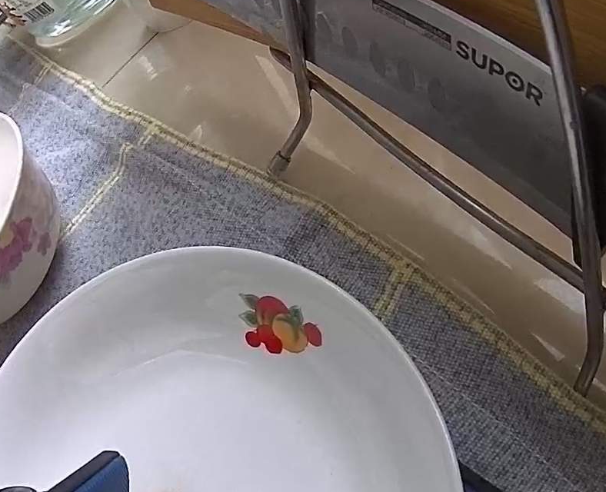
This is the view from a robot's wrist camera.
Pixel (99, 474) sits 109 millimetres from the camera.
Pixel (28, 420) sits 159 millimetres from the camera.
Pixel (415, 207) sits 197 millimetres from the camera.
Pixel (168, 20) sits 312 millimetres from the camera.
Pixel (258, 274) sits 151 millimetres from the camera.
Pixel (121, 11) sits 358 millimetres from the camera.
